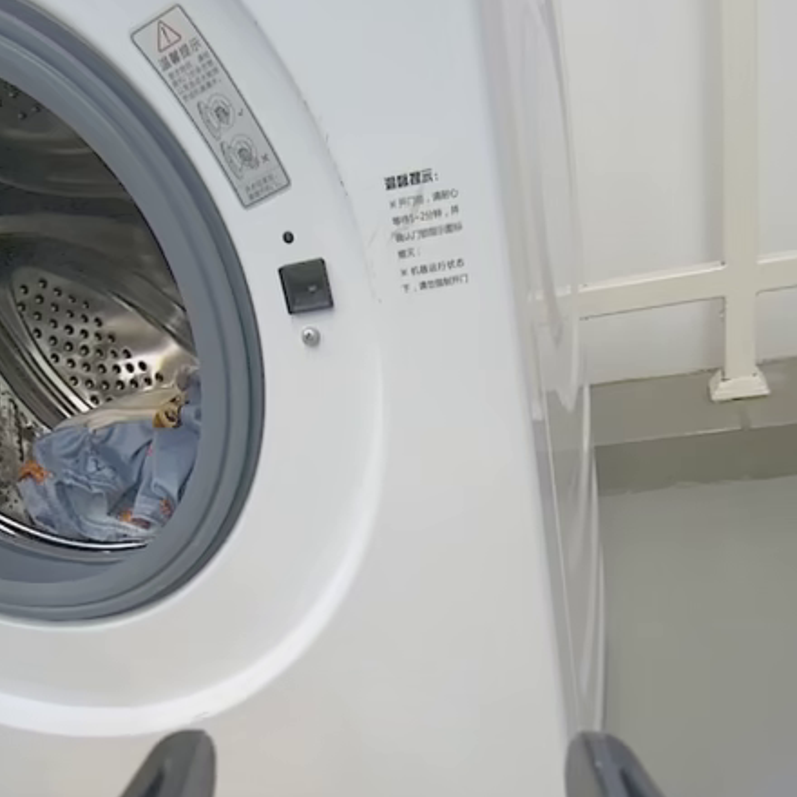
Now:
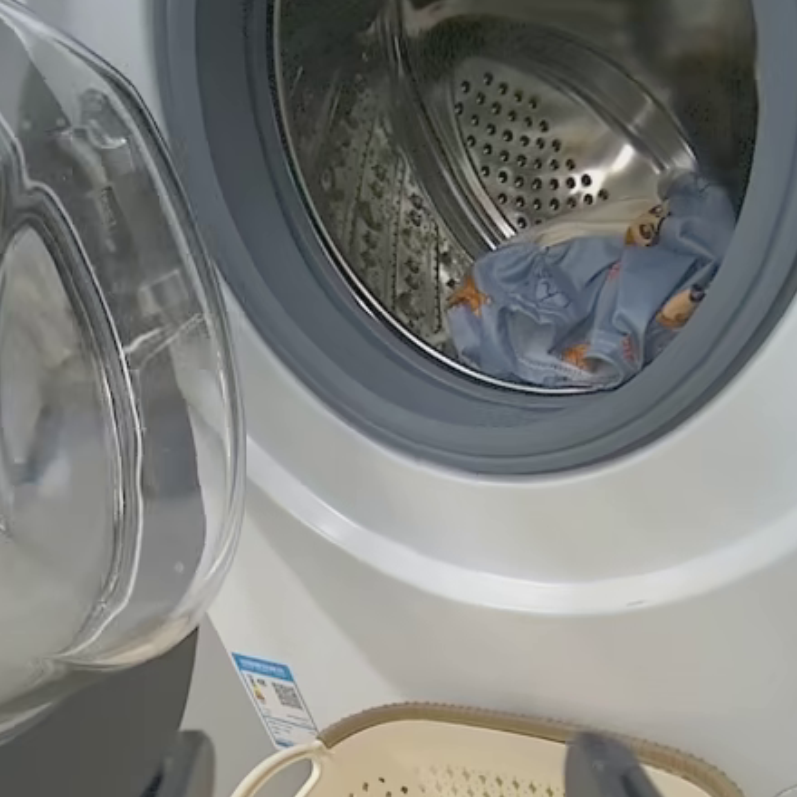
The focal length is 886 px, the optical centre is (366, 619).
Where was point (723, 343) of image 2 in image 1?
[218, 505]
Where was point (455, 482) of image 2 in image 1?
[37, 633]
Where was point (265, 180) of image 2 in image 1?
out of view
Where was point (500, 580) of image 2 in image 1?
[92, 713]
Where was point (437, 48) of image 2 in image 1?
out of view
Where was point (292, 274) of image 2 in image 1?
out of view
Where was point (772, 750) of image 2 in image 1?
out of view
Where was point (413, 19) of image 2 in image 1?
out of view
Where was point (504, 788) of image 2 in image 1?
out of view
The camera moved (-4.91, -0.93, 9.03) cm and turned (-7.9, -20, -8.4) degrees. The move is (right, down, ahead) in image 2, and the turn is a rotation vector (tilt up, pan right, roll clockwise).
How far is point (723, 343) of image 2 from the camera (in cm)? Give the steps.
In image 1: (218, 505)
Lens distortion: small
Corrected for the turn = (218, 505) rotated by (7.9, 20, 8.4) degrees = (559, 378)
Shift in x = 559 - 723 = -164 px
Pixels from centre = 559 - 366 = 193 px
Depth = (focal length * move right - pixels from centre * move ahead) / shift = (886 * (-4.91) - 193 * 9.03) / (-164) = (-4350.26 - 1742.79) / (-164) = -6093.05 / (-164) = 37.2 cm
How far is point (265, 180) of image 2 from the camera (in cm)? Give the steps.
In image 1: out of view, so can't triangulate
Depth by eye ≈ 47.9 cm
